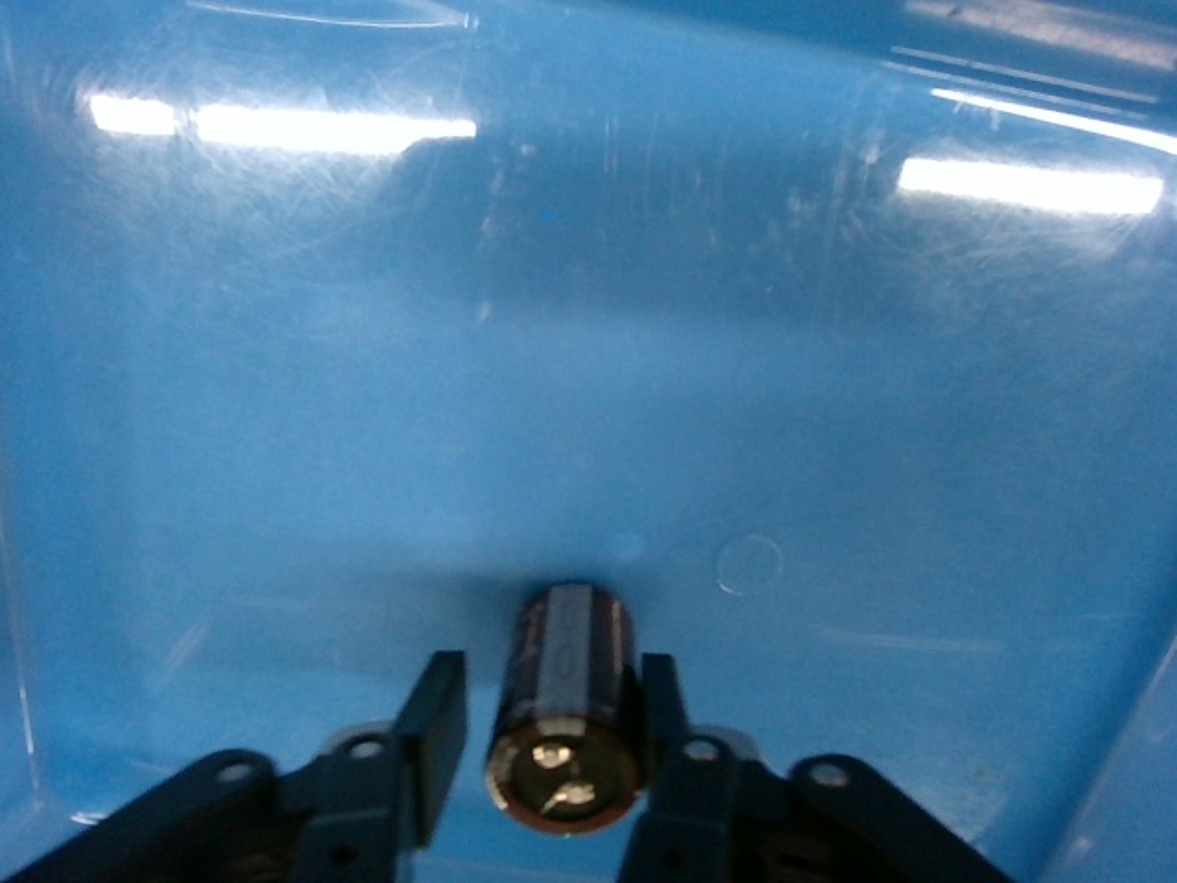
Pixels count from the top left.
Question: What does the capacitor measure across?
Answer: 1.1 inches

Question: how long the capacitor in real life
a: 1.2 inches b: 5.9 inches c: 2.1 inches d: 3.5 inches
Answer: c

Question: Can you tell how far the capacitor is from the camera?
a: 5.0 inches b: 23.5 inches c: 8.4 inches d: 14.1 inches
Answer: a

